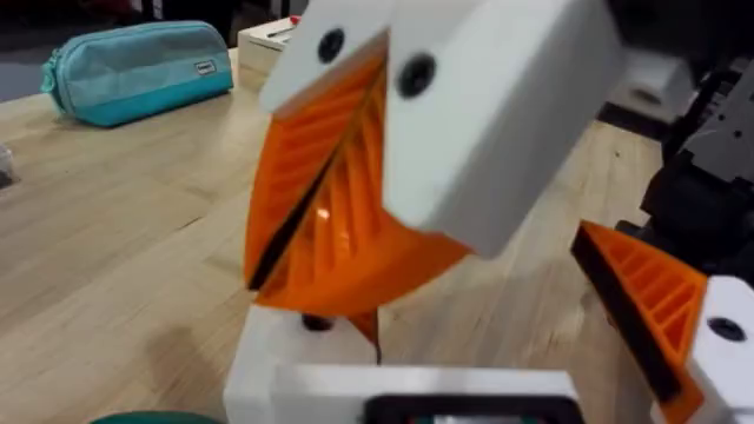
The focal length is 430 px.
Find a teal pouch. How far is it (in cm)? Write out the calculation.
Pixel: (136, 71)
Endpoints: (127, 27), (143, 116)
Apparent size = sqrt((143 - 127)^2 + (116 - 27)^2) = 90 px
Actual size: about 10.3 cm
Depth = focal length * actual size / apparent size = 430 * 10.3 / 90 = 49.2 cm
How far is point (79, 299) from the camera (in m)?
0.319
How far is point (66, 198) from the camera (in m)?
0.401
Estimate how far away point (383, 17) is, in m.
0.129
